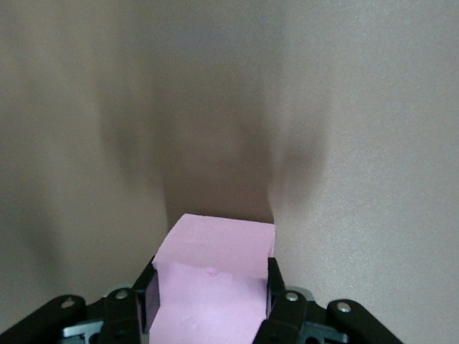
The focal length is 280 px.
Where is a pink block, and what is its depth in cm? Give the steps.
Position in the image: (211, 259)
Opposite edges: (158, 277), (265, 289)
Size in pixels = √((265 - 158)² + (289 - 277)²) = 108 px
True size ≈ 5.2 cm
Depth = focal length × true size / size in pixels = 280 × 5.2 / 108 = 13.5 cm
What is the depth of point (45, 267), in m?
0.24
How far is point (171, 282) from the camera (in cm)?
13.4
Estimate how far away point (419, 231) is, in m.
0.17
